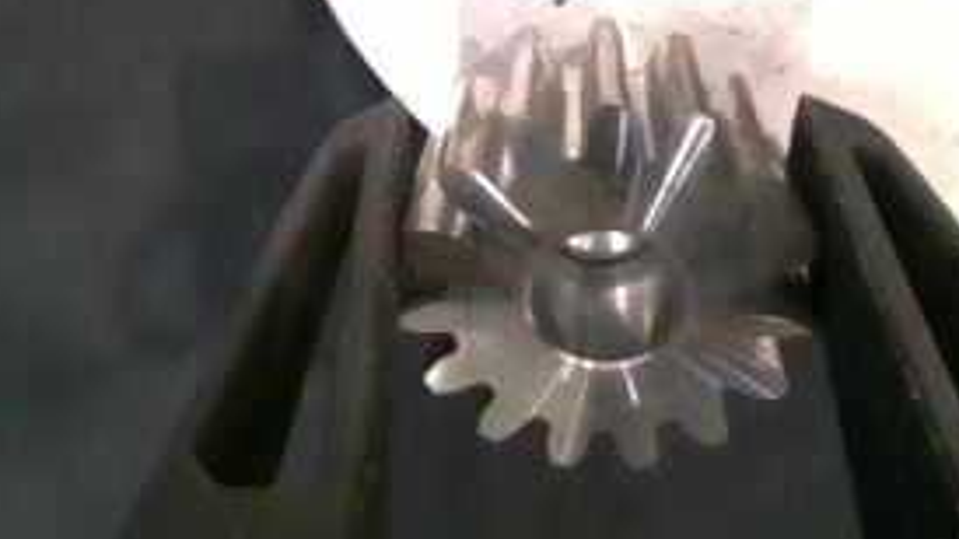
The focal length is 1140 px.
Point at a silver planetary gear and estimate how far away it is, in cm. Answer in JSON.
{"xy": [610, 236], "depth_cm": 10.7}
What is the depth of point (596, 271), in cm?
10.8
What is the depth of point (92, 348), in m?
0.182
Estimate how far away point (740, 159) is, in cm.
10.7
